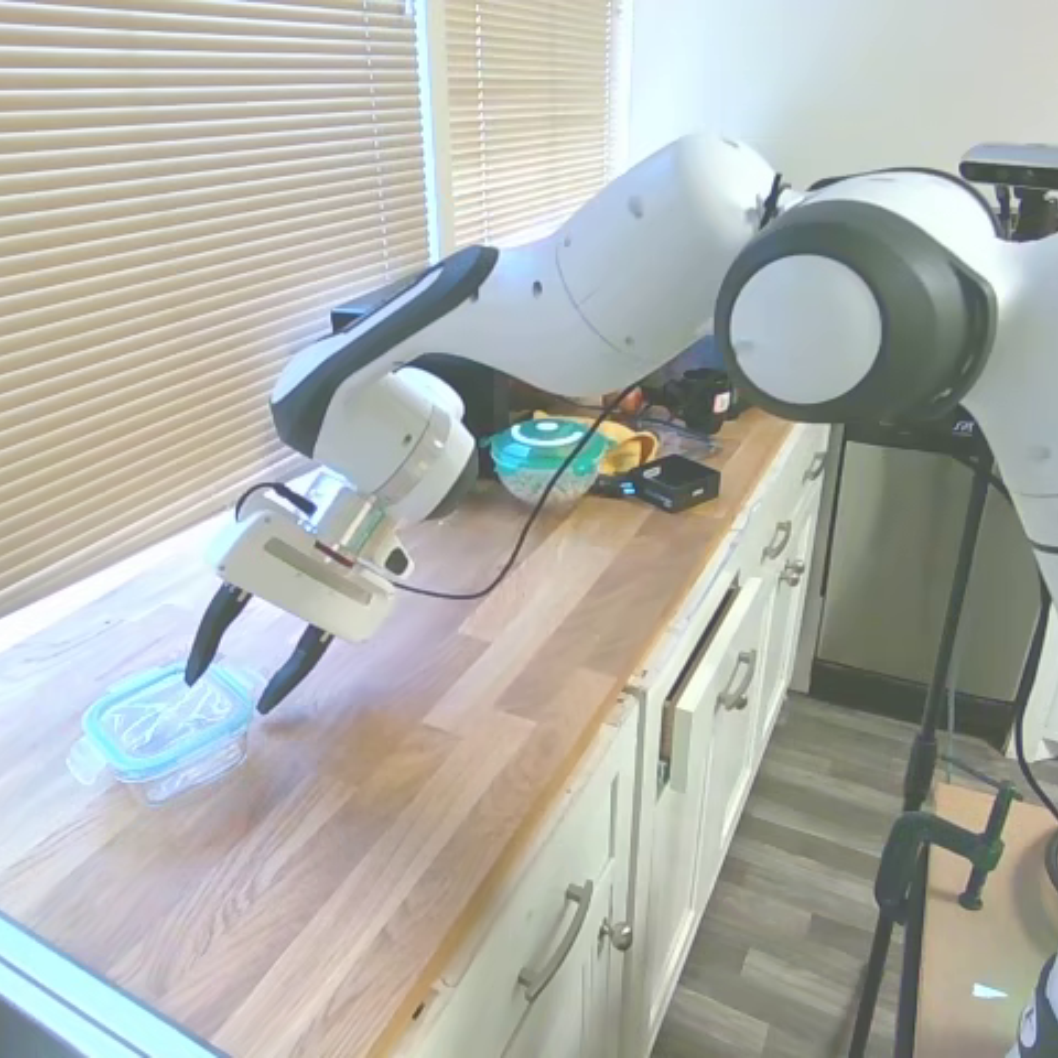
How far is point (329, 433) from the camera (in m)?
0.677
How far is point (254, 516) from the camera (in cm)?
74.6
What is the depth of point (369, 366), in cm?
63.0
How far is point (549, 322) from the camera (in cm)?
54.1
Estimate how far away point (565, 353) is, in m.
0.549
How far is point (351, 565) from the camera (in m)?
0.817
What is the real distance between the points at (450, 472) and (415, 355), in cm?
12.2
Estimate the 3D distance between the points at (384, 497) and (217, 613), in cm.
19.6
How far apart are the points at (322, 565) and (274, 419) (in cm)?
17.0
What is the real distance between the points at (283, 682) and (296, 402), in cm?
30.1
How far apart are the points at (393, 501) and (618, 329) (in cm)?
26.1
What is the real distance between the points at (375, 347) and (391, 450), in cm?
10.0
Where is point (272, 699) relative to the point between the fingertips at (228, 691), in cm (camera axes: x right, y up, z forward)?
3.7, -1.2, 2.0
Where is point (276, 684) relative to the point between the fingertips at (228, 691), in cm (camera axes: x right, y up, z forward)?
4.0, 0.2, 2.6
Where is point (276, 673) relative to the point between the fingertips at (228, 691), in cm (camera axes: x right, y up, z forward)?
3.8, 1.1, 3.3
